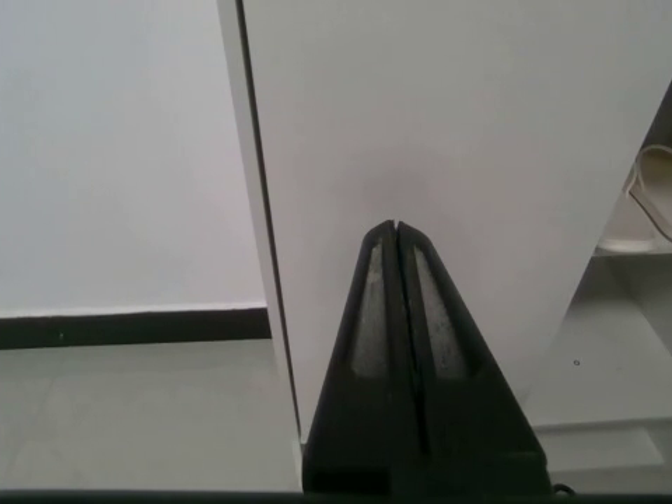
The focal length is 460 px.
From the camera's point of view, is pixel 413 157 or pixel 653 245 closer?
pixel 413 157

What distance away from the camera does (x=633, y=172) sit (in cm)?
45.2

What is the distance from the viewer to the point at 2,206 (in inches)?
22.95

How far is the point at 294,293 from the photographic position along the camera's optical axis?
0.32 metres

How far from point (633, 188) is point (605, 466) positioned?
0.36 meters

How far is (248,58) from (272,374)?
21.56 inches

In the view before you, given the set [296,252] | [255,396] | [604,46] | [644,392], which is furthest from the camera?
[255,396]

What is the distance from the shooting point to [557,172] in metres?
0.27

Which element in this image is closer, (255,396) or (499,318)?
(499,318)

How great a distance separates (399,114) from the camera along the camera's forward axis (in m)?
0.24

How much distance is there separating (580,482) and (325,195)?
1.771 ft

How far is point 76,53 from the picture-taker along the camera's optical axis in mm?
472

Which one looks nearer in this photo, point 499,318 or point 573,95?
point 573,95

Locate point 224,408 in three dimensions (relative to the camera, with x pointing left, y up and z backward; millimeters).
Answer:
(157, -221, -654)

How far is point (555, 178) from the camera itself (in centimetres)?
27.1

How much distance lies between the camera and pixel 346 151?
25.2 cm

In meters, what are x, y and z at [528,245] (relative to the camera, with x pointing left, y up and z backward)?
(-0.130, 0.004, -0.304)

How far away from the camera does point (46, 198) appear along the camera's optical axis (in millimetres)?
577

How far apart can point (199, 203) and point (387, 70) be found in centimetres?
40.8

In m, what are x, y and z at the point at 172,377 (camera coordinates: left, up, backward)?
(0.243, -0.187, -0.692)

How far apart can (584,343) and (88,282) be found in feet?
2.21

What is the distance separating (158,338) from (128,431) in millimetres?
140

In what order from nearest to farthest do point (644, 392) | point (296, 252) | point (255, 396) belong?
point (296, 252) → point (644, 392) → point (255, 396)
